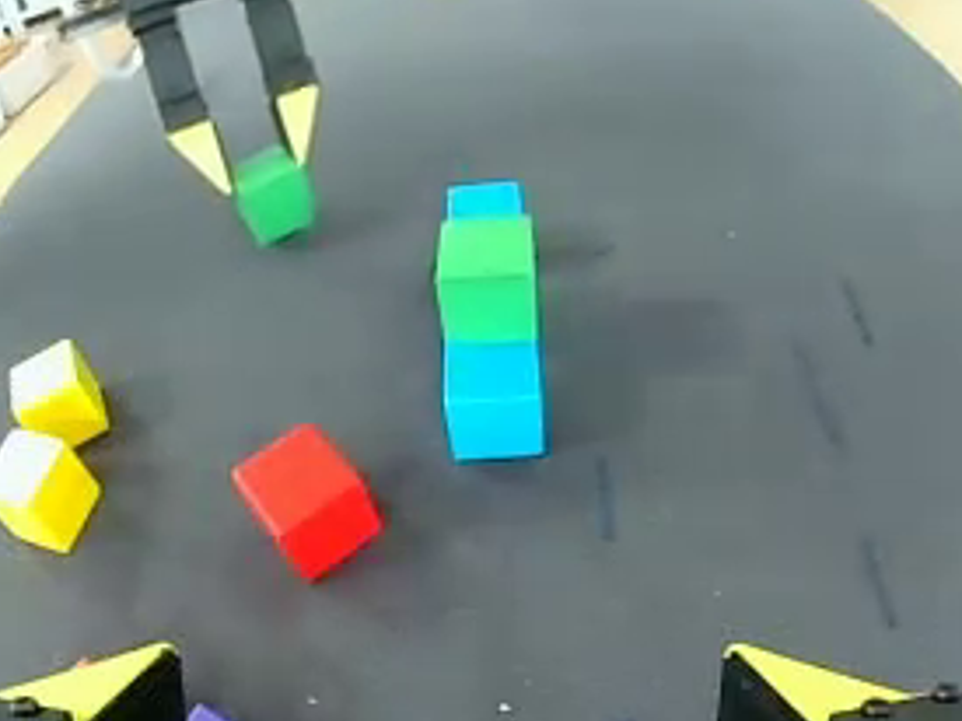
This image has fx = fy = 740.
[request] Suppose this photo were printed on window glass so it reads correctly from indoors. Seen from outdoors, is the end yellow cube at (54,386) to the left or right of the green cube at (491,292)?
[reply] right
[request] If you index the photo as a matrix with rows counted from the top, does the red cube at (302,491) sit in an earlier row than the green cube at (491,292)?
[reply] no
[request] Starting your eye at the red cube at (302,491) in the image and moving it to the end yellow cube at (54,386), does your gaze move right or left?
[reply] left
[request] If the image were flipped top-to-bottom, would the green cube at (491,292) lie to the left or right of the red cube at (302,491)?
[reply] right
